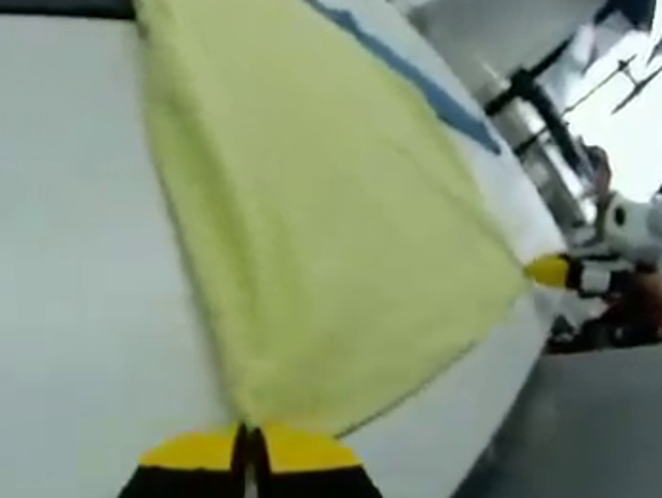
which one is more distant the surface at (43, 378) or the surface at (490, 161)
The surface at (490, 161).
Estimate the distance from the camera to the surface at (37, 452). (in metres)
Roughly 0.077 m.
At what distance from the camera does the surface at (129, 192) appear in metres?
Roughly 0.140 m.
Would you say the surface at (513, 286) lies more than 0.8 m from where the camera is? Return a boolean.
False
Where along the depth axis is the surface at (150, 269), counting from the camera in metres?
Roughly 0.131 m.
How far apart, point to point, are the surface at (490, 161) and the surface at (129, 192) in metres?
Roughly 0.564 m.
